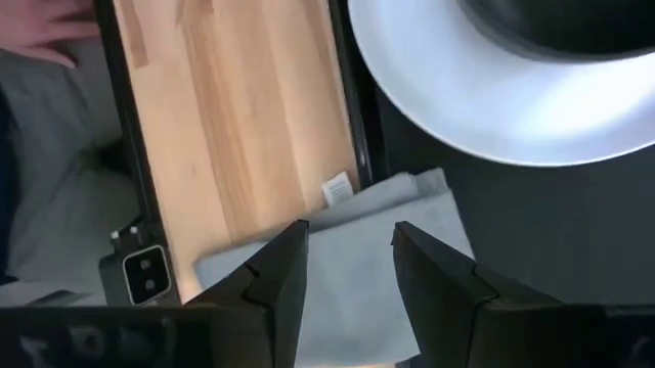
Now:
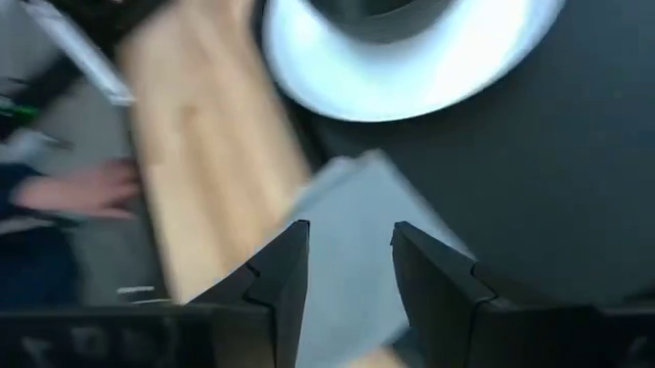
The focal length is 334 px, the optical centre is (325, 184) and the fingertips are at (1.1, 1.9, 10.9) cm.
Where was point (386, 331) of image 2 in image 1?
[401, 351]
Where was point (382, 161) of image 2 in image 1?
[441, 189]
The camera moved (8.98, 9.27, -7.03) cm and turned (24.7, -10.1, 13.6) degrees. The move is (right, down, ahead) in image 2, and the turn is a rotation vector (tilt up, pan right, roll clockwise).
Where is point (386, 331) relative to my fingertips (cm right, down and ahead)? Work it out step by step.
Same point in image 1: (401, 351)
Lens distortion: small
With the camera's turn undone = (401, 351) rotated by (-24.7, 10.1, -13.6) degrees = (597, 580)
Shift in y = 580 - 331 = 249 px
Pixels from centre = 580 - 184 = 396 px
Depth = (focal length × move down - pixels from centre × move ahead) / shift = (334 × 9.27 - 396 × (-7.03)) / 249 = (3096.18 - (-2783.88)) / 249 = 5880.06 / 249 = 23.6 cm
Right of the camera = (x - centre x) × depth / focal length = (386 - 325) × 23.6 / 334 = 4.3 cm
Down from the camera = (y - centre y) × depth / focal length = (331 - 184) × 23.6 / 334 = 10.4 cm
From the fingertips = (right, down, depth) - fingertips = (4.3, 10.4, 23.6) - (1.1, 1.9, 10.9) = (3.2, 8.5, 12.7) cm
Between the fingers? no
